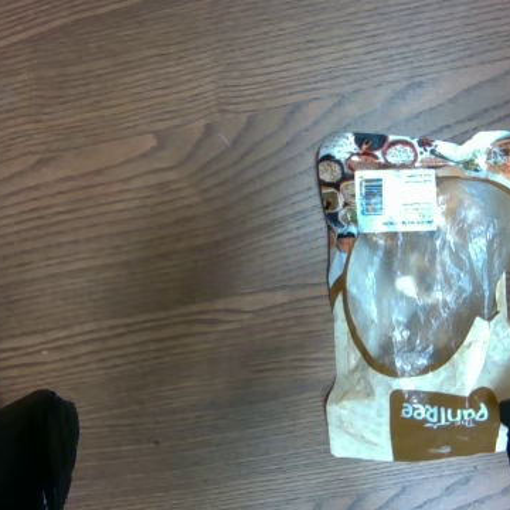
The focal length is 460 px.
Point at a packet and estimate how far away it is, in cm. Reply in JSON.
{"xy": [429, 200], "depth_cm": 27.9}
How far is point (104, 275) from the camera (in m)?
0.33
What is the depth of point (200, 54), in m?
0.31
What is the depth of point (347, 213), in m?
0.30
